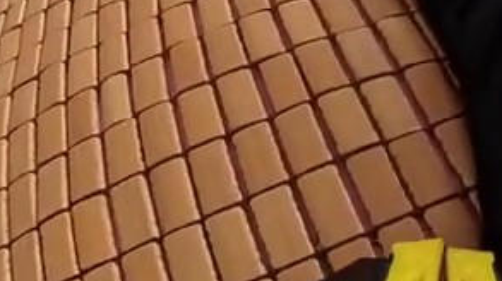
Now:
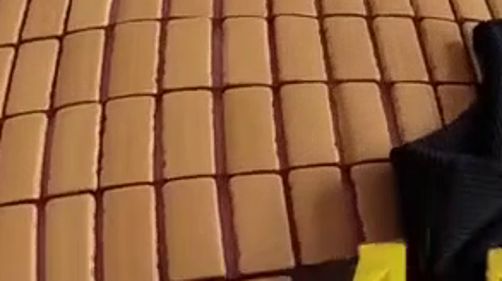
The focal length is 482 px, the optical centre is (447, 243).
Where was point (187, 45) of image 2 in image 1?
out of view
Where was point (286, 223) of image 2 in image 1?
out of view
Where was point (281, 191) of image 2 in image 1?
out of view
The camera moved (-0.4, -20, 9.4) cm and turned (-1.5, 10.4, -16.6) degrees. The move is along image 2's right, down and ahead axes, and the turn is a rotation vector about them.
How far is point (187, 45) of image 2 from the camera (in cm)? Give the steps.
Match in image 1: out of view, so can't triangulate
Depth by eye ≈ 18.4 cm
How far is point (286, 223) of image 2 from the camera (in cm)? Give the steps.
Match in image 1: out of view, so can't triangulate
Depth by eye ≈ 17.8 cm
